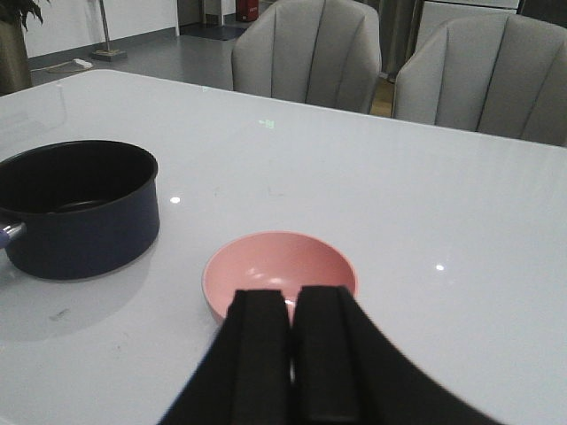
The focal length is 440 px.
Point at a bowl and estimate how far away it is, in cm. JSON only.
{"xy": [286, 261], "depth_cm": 44.1}
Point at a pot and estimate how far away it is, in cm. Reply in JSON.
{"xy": [80, 216], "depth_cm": 40.5}
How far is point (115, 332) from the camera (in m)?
0.392
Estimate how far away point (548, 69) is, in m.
1.108
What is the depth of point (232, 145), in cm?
75.4
